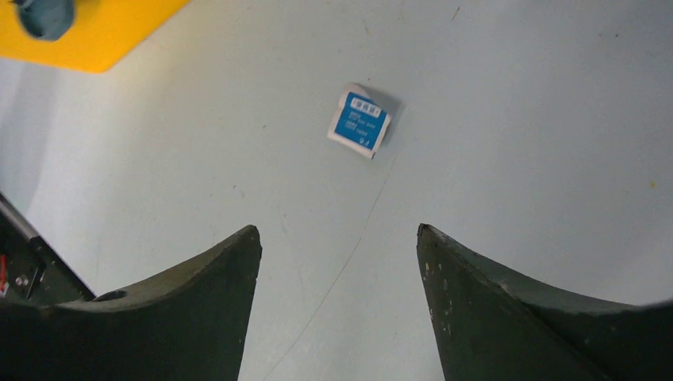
Relative to the camera, pixel 107,191 sits at a depth of 39.5 cm.
Between pixel 194,236 and pixel 577,18, the one more in the foreground is pixel 577,18.
The z-distance from the camera to pixel 120,170 is 38.3 cm.
The Euclidean distance from pixel 350,247 to pixel 577,18 measures 22.8 cm.
Along the camera's viewing axis, pixel 350,247 is 29.3 cm out.
The depth of pixel 640,155 is 21.5 cm.
